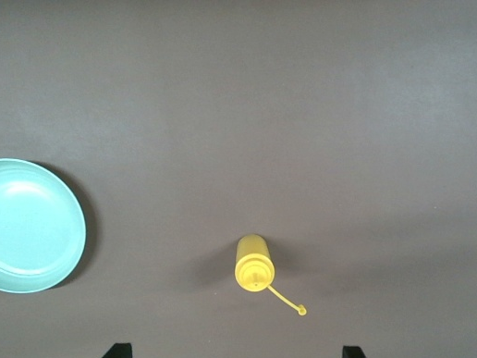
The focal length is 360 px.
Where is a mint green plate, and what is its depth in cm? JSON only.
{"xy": [24, 216], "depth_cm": 53.0}
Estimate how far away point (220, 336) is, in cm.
58.9
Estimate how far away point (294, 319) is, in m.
0.59
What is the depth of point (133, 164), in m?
0.53
